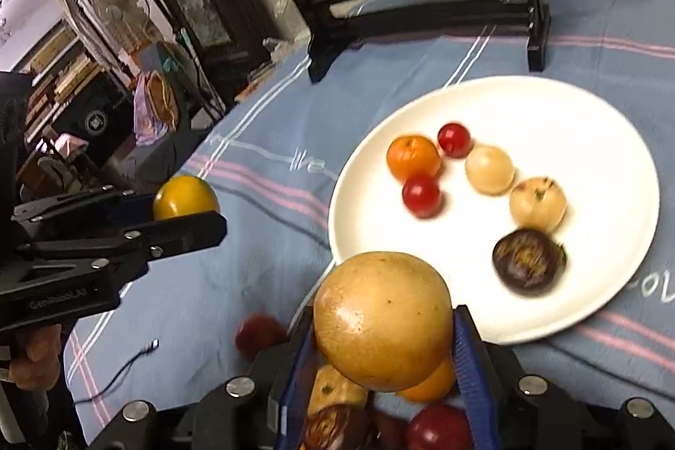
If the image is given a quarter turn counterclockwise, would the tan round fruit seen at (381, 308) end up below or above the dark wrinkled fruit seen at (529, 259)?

below

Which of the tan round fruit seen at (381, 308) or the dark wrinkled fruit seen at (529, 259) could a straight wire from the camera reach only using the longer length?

the dark wrinkled fruit

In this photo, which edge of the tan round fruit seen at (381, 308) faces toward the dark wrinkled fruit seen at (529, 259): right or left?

right

